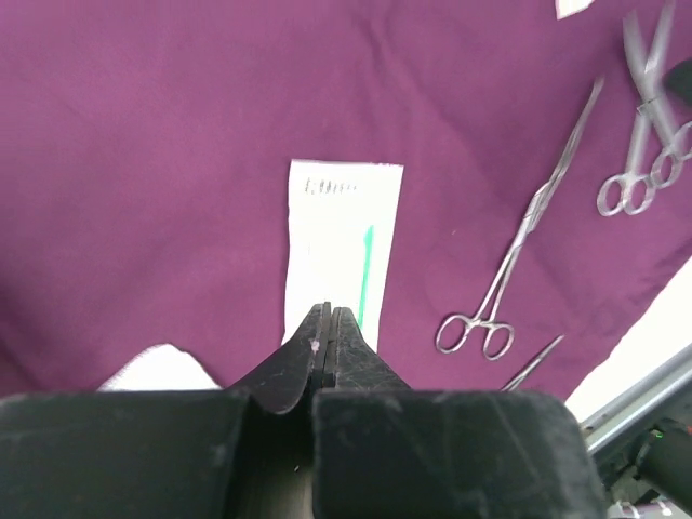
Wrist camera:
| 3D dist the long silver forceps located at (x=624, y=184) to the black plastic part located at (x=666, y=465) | 10.4 in. |
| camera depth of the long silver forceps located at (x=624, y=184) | 11.7 in. |
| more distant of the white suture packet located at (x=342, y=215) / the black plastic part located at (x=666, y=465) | The black plastic part. |
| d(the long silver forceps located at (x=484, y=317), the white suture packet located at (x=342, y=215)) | 5.1 in. |
